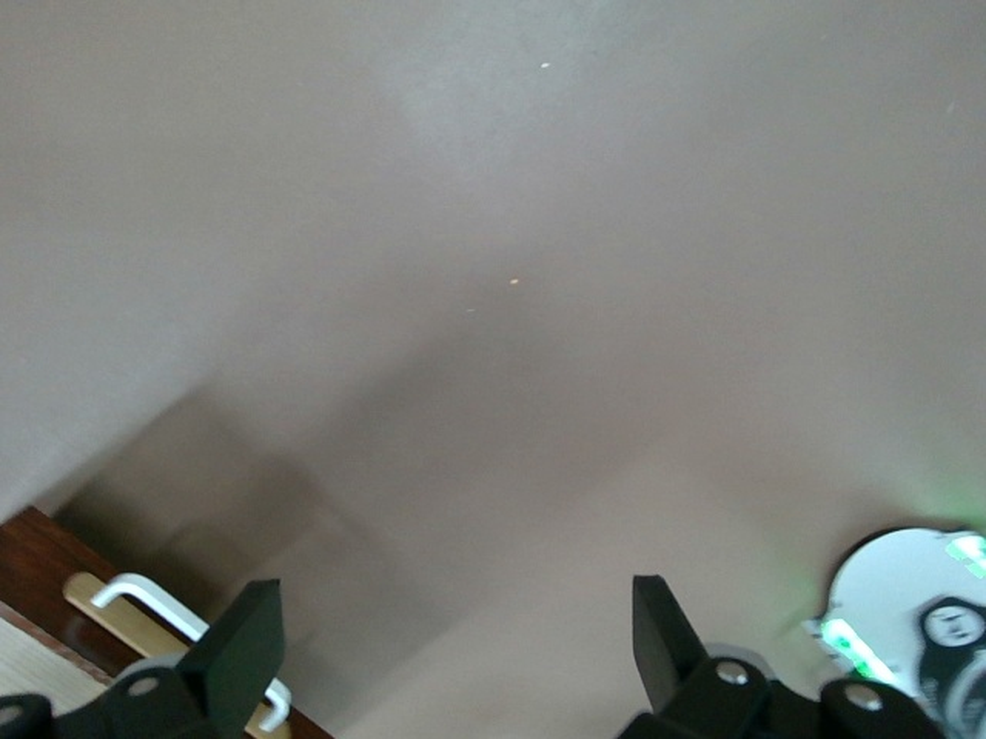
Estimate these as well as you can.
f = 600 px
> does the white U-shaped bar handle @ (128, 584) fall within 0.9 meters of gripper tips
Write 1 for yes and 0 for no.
1
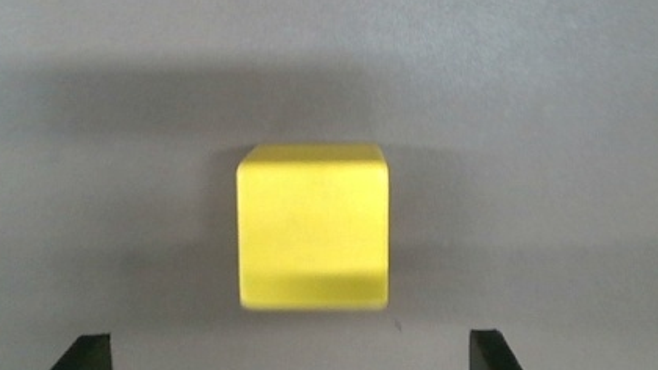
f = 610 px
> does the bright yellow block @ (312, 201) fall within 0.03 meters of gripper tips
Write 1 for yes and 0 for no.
0
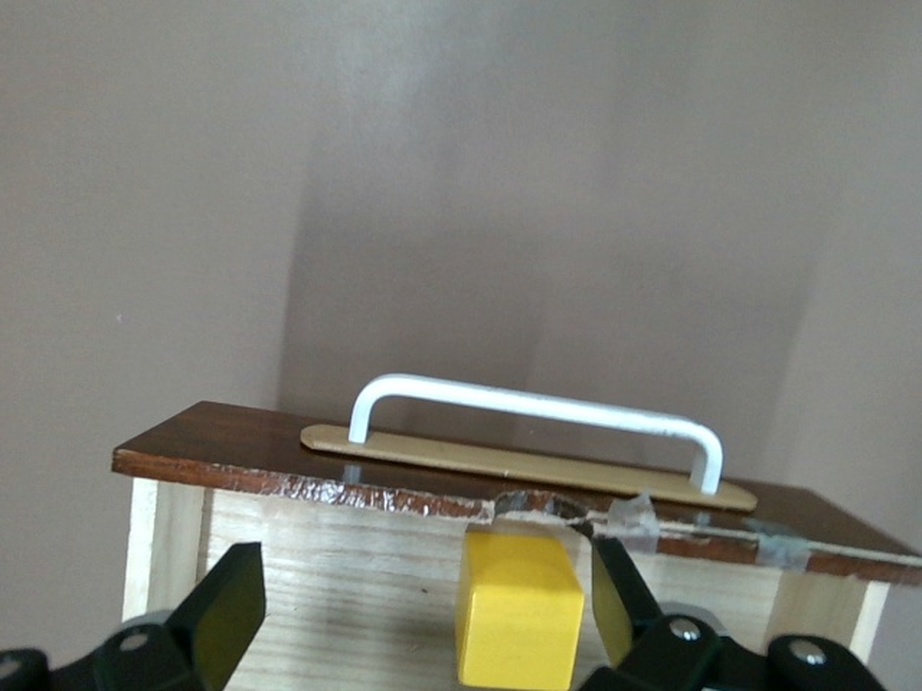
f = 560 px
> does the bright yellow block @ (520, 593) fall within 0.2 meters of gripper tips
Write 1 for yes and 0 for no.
1
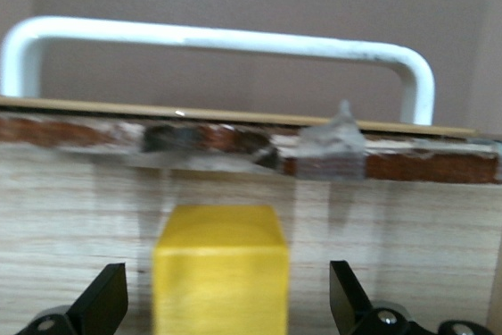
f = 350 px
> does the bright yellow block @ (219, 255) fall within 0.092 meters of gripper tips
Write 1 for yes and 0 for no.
1
